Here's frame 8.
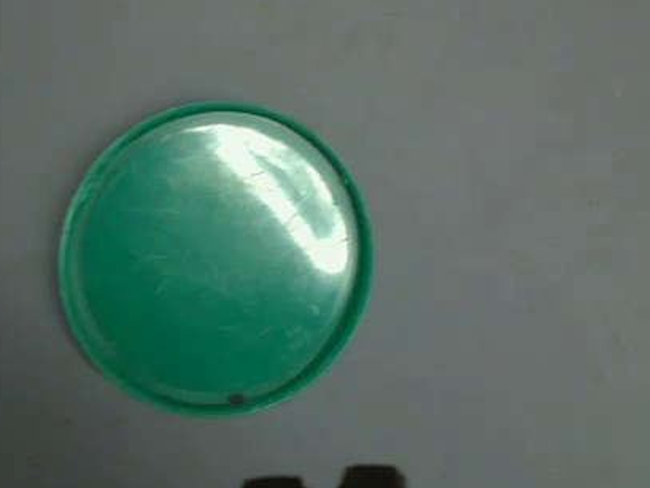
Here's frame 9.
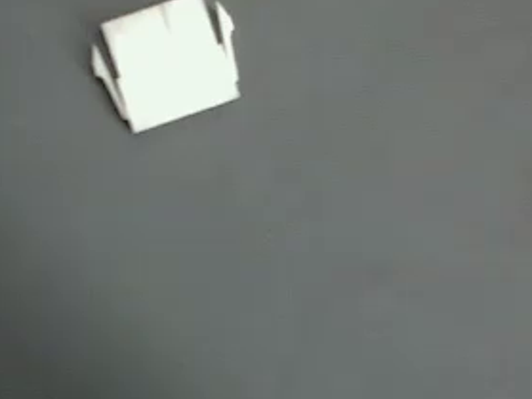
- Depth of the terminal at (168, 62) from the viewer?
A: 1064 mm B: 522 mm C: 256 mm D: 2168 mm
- C
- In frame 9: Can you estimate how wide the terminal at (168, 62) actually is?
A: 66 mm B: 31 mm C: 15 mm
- B
